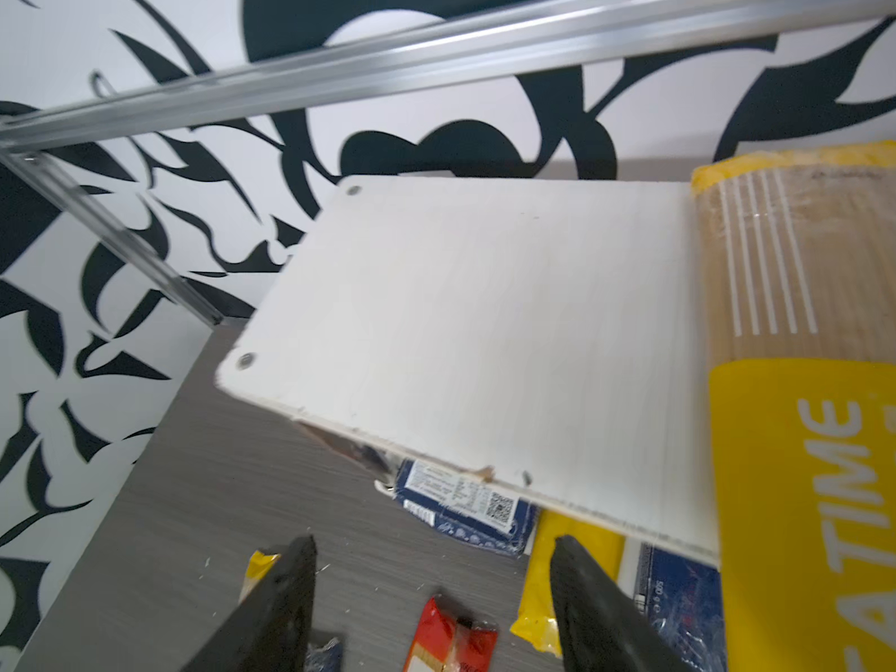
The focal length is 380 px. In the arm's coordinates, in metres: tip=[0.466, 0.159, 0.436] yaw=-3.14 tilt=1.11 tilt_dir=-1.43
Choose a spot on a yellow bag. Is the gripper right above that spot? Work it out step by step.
Yellow bag: pixel (536, 623)
Where the gripper would land: (531, 608)
Offset right in the picture ≈ 0.003 m
Offset up in the picture ≈ -0.011 m
Picture right, in the arm's axes = (cos(yaw), sin(yaw)) = (cos(-3.14), sin(-3.14)) = (-1.000, -0.002)
Picture up, in the arm's axes = (-sin(yaw), cos(yaw)) = (0.002, -1.000)
Move = offset right * picture right + offset up * picture up = 0.003 * (-1.000, -0.002) + (-0.011) * (0.002, -1.000) = (-0.003, 0.011) m
New position = tip + move = (0.466, 0.159) + (-0.003, 0.011) = (0.463, 0.170) m
Length of the move = sqrt((-0.003)^2 + 0.011^2) = 0.011 m
Lined up (within 0.02 m)? 0.011 < 0.02, so yes
